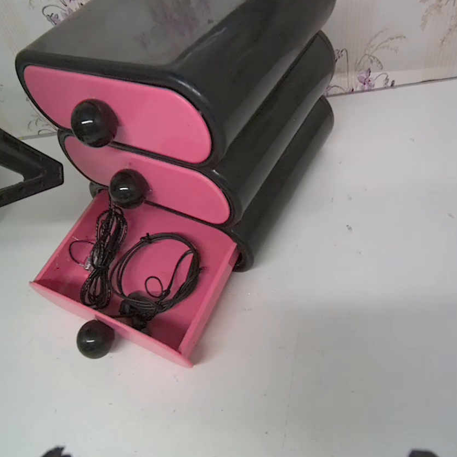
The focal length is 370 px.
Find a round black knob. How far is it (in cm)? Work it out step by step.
Position in the image: (94, 121)
Edges: (71, 123), (118, 123)
Size in pixels = 118 − 71 = 47 px
Real size ≈ 3.1 cm
Distance from the camera = focal length × real size ÷ size in pixels = 370 × 3.1 ÷ 47 = 24.4 cm
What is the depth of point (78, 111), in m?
0.25
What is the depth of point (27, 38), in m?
0.50
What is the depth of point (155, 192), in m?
0.31
